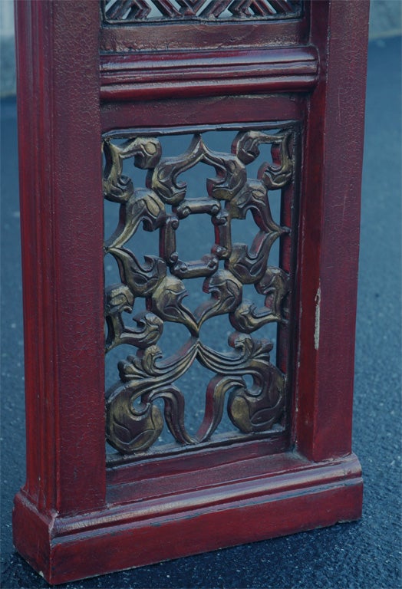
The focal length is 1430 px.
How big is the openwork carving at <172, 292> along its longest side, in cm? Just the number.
24.7
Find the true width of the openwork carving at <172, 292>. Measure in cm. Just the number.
14.7
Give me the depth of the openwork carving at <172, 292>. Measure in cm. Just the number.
115.0
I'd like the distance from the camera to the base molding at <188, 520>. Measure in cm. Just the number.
116.7
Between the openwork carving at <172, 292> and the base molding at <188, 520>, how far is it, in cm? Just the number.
18.7
